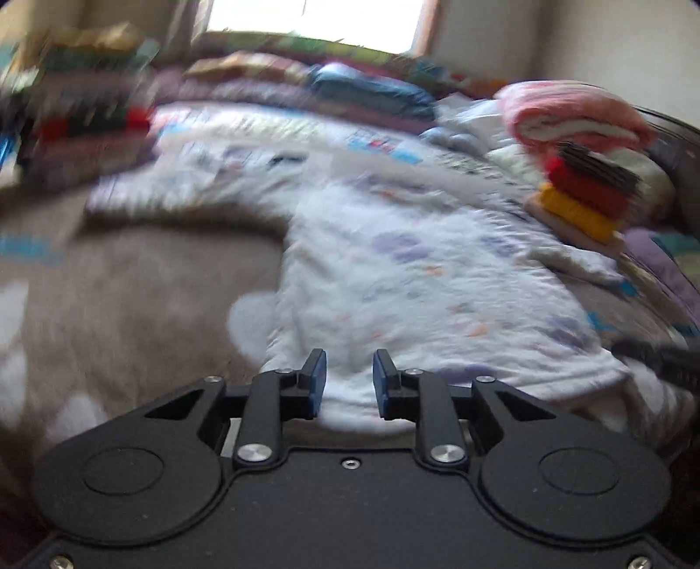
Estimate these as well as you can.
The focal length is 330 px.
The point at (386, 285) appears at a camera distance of 24 centimeters.
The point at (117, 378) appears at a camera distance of 14 centimeters.
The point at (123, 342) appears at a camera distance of 16 centimeters.
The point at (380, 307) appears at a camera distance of 22 centimeters.
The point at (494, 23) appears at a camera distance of 135 centimeters.
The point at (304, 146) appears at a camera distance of 64 centimeters.
